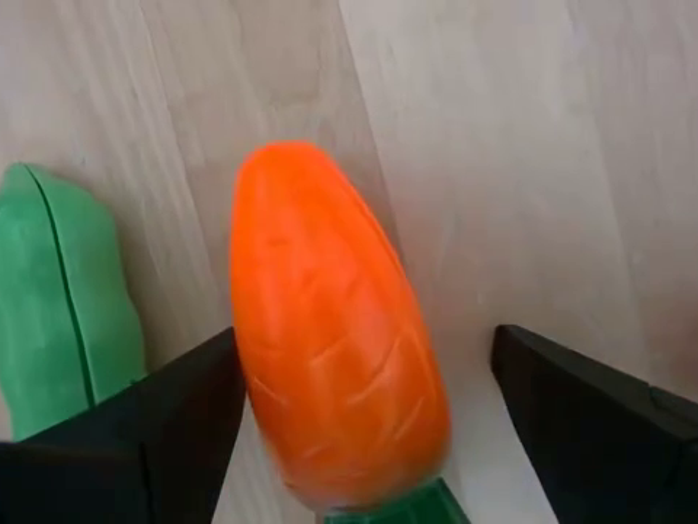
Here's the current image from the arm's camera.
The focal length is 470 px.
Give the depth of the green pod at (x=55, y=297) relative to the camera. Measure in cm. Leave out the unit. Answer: 9.3
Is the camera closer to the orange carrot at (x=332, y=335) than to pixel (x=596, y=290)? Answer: yes
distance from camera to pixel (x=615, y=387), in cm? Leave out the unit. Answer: 7.4
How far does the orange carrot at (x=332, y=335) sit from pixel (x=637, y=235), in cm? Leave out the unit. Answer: 6.6
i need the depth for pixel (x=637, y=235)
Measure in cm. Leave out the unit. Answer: 9.7
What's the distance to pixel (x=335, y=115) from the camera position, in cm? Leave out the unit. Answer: 10.3
